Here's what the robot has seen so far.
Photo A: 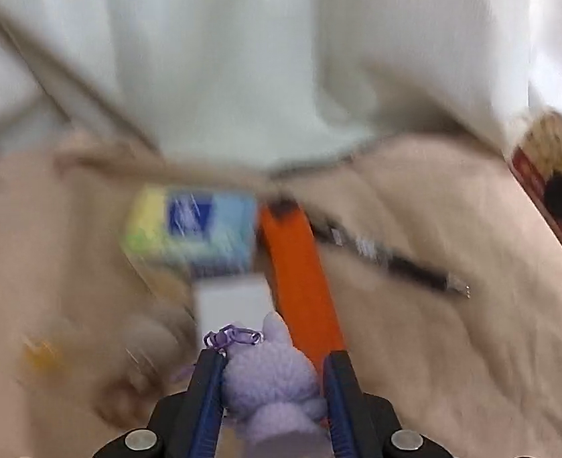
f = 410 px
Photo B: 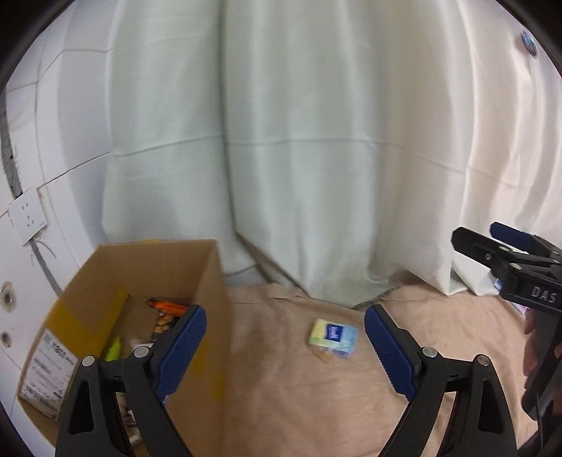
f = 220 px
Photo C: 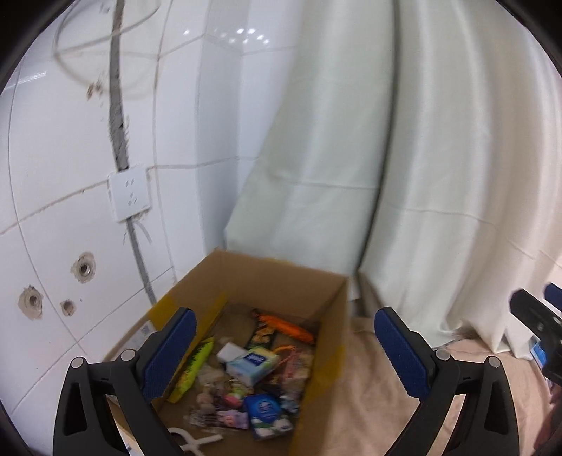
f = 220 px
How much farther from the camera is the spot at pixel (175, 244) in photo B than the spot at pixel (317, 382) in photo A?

7.2 inches

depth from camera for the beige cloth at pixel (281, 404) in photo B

9.6 inches

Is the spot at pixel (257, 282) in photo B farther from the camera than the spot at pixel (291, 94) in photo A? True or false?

True

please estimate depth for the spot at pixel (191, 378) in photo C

11.3 inches

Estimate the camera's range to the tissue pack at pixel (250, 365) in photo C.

11.5 inches

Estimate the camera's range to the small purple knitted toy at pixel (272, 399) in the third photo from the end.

4.0 inches

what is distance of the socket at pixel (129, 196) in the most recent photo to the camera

12.6 inches

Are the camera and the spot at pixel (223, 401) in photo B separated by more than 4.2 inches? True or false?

True

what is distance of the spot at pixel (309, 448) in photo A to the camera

3.9 inches

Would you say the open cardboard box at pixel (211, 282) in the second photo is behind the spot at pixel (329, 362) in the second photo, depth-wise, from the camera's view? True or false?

False

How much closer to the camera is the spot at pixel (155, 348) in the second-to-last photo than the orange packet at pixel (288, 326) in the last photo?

13.1 inches

